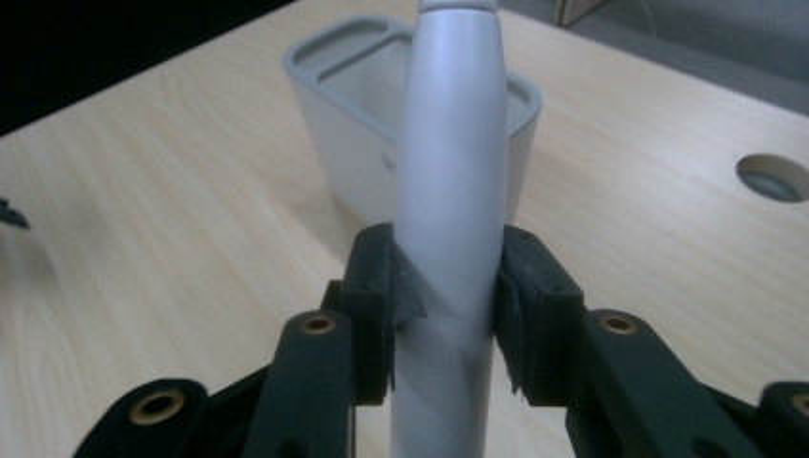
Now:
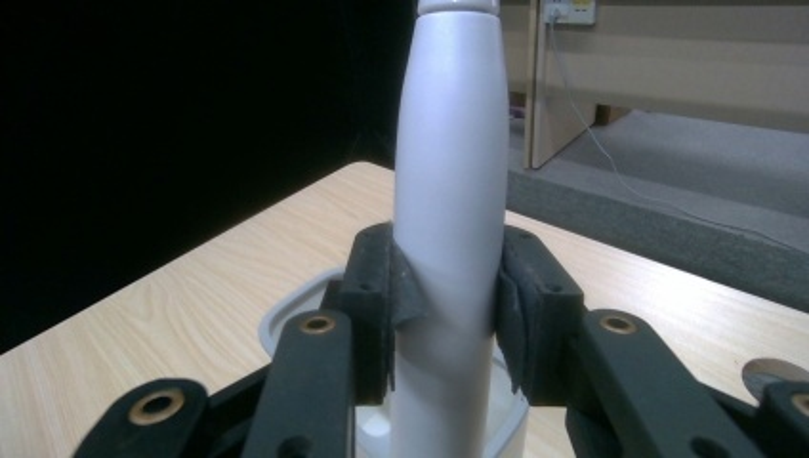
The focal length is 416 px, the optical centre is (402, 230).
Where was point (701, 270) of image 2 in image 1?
hidden
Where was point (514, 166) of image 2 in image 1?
[541, 22]
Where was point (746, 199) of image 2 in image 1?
[789, 72]
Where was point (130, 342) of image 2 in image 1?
[151, 119]
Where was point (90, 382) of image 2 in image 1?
[119, 148]
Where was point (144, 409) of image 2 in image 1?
on the gripper
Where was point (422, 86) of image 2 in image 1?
moved
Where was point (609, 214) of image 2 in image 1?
hidden
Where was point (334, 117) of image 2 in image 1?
out of view
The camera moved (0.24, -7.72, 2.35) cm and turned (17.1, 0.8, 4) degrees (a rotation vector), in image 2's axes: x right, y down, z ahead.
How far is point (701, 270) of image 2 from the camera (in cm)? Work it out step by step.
In image 1: hidden, so can't triangulate
Depth: about 144.6 cm
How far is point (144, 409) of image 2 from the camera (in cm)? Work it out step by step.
In image 1: it moves with the camera, so can't triangulate
Depth: about 5.7 cm
